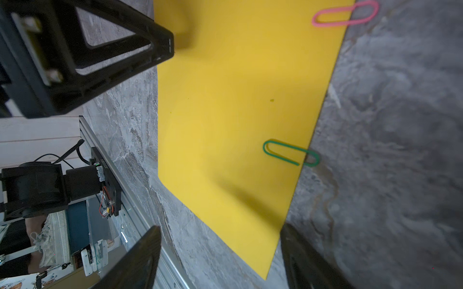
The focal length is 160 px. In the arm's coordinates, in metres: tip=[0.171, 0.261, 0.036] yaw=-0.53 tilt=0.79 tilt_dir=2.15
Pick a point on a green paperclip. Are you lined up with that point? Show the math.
Green paperclip: at (311, 153)
Going straight down, the gripper lands at: (248, 215)
Offset right in the image ≈ 0.037 m
Offset up in the image ≈ 0.047 m
Image right, in the arm's axes = (cos(yaw), sin(yaw)) = (cos(-0.53), sin(-0.53)) = (0.863, -0.506)
Image up, in the arm's axes = (-sin(yaw), cos(yaw)) = (0.506, 0.863)
Move = offset right · image right + offset up · image up = 0.037 · (0.863, -0.506) + 0.047 · (0.506, 0.863) = (0.056, 0.022) m
Target = tip + move = (0.171, 0.261) + (0.056, 0.022) = (0.227, 0.283) m
Length of the move = √(0.056² + 0.022²) = 0.060 m
Lined up (within 0.02 m)? 0.060 ≥ 0.02, so no
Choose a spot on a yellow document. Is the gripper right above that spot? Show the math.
Yellow document: at (243, 80)
Going straight down, the gripper lands at: (248, 215)
Offset right in the image ≈ -0.005 m
Offset up in the image ≈ 0.085 m
Image right, in the arm's axes = (cos(yaw), sin(yaw)) = (cos(-0.53), sin(-0.53)) = (0.863, -0.506)
Image up, in the arm's axes = (-sin(yaw), cos(yaw)) = (0.506, 0.863)
Move = offset right · image right + offset up · image up = -0.005 · (0.863, -0.506) + 0.085 · (0.506, 0.863) = (0.039, 0.076) m
Target = tip + move = (0.171, 0.261) + (0.039, 0.076) = (0.210, 0.337) m
Length of the move = √(0.039² + 0.076²) = 0.085 m
Lined up (within 0.02 m)? 0.085 ≥ 0.02, so no
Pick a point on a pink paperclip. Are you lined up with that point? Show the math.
Pink paperclip: at (364, 20)
Going straight down, the gripper lands at: (248, 215)
Offset right in the image ≈ 0.052 m
Offset up in the image ≈ 0.099 m
Image right, in the arm's axes = (cos(yaw), sin(yaw)) = (cos(-0.53), sin(-0.53)) = (0.863, -0.506)
Image up, in the arm's axes = (-sin(yaw), cos(yaw)) = (0.506, 0.863)
Move = offset right · image right + offset up · image up = 0.052 · (0.863, -0.506) + 0.099 · (0.506, 0.863) = (0.095, 0.059) m
Target = tip + move = (0.171, 0.261) + (0.095, 0.059) = (0.266, 0.320) m
Length of the move = √(0.095² + 0.059²) = 0.112 m
Lined up (within 0.02 m)? 0.112 ≥ 0.02, so no
